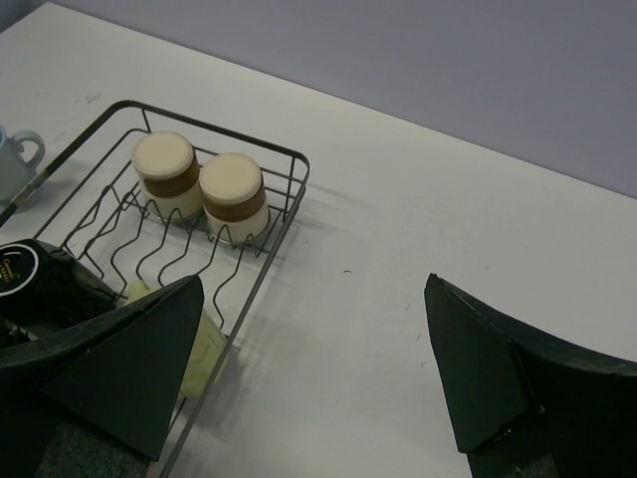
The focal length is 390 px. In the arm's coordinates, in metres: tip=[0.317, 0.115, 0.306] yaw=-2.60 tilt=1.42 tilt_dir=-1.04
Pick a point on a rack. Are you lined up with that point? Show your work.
Rack: at (115, 258)
Where the gripper would land if lowered straight down: (314, 403)
Error right in the image ≈ -0.245 m
Error up in the image ≈ 0.161 m
Image right, in the arm's axes = (cos(yaw), sin(yaw)) = (cos(-2.60), sin(-2.60)) = (-0.857, -0.516)
Image up, in the arm's axes = (-sin(yaw), cos(yaw)) = (0.516, -0.857)
Move = error right × image right + error up × image up = -0.245 × (-0.857, -0.516) + 0.161 × (0.516, -0.857) = (0.293, -0.012) m
Goal = tip + move = (0.317, 0.115) + (0.293, -0.012) = (0.610, 0.103) m
Distance to move = √(0.293² + (-0.012)²) = 0.293 m
Lined up (within 0.02 m)? 0.293 ≥ 0.02, so no
